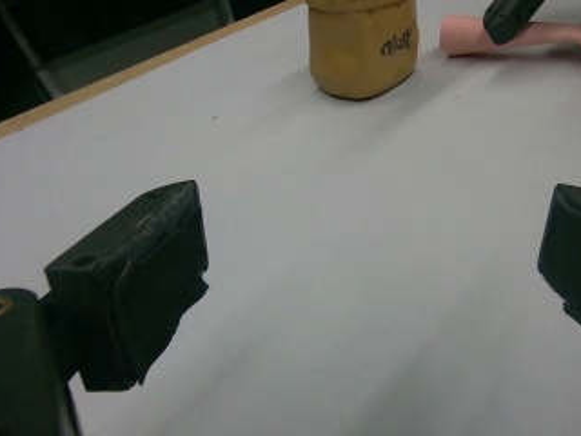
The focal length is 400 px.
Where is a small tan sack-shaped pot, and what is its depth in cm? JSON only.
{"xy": [364, 31], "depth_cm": 25.3}
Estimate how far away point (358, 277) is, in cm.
17.1
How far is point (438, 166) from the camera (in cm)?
22.0
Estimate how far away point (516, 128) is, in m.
0.237
